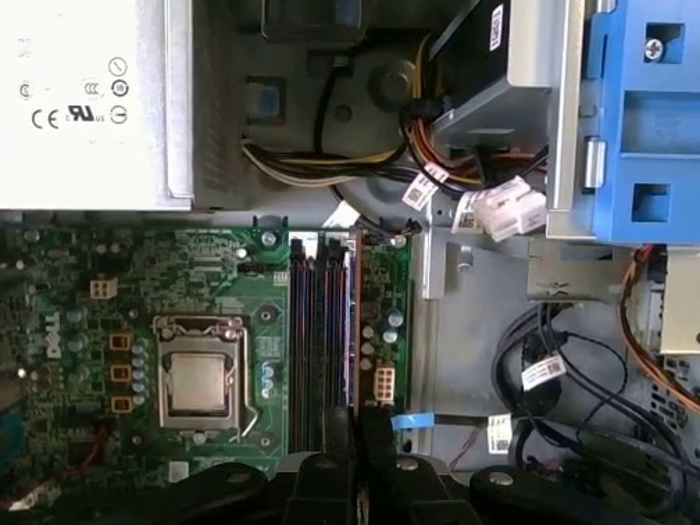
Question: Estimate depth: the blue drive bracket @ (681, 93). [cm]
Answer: 15.8 cm

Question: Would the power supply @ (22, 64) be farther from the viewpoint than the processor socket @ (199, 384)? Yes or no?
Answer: No

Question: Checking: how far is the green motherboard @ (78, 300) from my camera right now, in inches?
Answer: 11.7 in

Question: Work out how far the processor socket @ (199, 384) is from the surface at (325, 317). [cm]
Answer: 8.1 cm

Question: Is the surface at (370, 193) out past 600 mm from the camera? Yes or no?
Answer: No

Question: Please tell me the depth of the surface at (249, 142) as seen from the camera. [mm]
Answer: 288 mm

